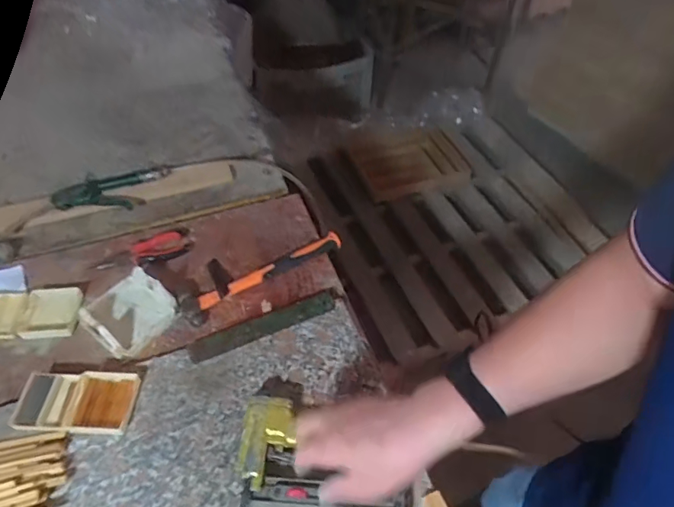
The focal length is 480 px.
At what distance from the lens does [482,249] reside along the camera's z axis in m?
1.722

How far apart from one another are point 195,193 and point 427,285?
1058 mm

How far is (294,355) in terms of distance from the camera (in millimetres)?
677

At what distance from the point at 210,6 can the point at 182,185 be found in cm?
77.8

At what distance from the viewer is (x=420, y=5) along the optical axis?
230.0 cm

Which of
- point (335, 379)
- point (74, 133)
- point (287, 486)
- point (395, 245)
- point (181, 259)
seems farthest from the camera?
point (395, 245)

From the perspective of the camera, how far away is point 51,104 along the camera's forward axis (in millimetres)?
981

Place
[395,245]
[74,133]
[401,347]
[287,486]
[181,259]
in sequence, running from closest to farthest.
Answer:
[287,486] → [181,259] → [74,133] → [401,347] → [395,245]

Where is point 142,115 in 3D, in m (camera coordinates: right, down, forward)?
(-0.423, -0.300, 1.040)

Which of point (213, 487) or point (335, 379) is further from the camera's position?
point (335, 379)

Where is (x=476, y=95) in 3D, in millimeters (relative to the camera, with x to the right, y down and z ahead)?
(650, -731, 2215)

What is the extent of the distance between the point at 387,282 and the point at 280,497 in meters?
1.255

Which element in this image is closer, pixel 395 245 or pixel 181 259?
pixel 181 259

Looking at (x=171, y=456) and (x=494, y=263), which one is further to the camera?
(x=494, y=263)

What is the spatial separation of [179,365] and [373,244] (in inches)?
47.13

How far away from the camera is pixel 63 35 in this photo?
1.157 metres

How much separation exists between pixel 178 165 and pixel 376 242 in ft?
3.235

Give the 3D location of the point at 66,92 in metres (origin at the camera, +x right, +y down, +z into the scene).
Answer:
(-0.562, -0.334, 0.992)

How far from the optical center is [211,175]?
2.985 ft

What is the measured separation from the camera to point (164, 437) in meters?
0.602

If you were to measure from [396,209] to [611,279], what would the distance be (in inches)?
54.13

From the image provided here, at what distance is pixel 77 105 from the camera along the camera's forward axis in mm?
969

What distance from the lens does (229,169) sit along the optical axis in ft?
3.049
